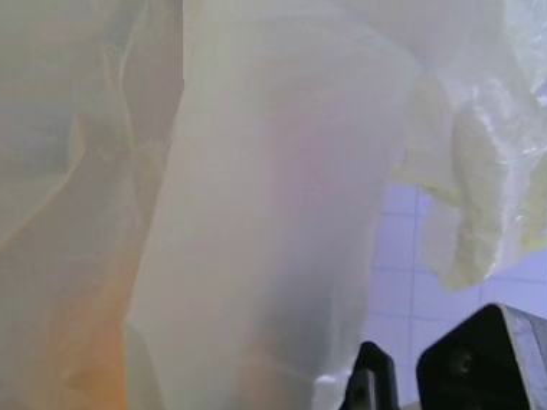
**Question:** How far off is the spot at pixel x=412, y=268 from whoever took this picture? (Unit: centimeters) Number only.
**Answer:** 79.5

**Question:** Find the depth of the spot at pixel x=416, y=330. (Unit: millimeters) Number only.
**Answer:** 791

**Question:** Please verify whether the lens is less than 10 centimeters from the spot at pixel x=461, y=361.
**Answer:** no

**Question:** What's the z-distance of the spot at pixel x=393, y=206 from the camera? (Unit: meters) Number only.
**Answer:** 0.807

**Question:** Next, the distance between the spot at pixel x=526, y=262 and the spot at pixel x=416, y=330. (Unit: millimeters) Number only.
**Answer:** 163

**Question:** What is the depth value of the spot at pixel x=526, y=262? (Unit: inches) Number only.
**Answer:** 29.8

